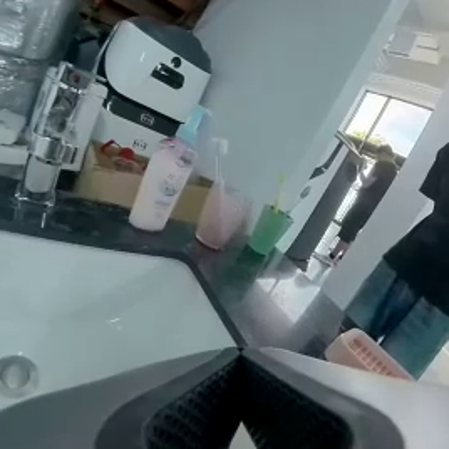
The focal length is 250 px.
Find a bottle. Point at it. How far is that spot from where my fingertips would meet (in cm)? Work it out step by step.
Where the fingertips would meet: pixel (255, 340), depth ≈ 11.0 cm
Bottle: pixel (170, 170), depth ≈ 33.3 cm
Forward = object depth − fingertip depth = 33.3 − 11.0 = 22.3 cm
Right of the fingertips ≈ -10.0 cm
Down from the fingertips ≈ -12.7 cm
Distance = √(forward² + right² + down²) = √(22.3² + (-10.0)² + (-12.7)²) = 27.5 cm
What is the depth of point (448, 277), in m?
0.613
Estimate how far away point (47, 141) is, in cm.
17.0
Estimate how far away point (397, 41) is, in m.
4.518
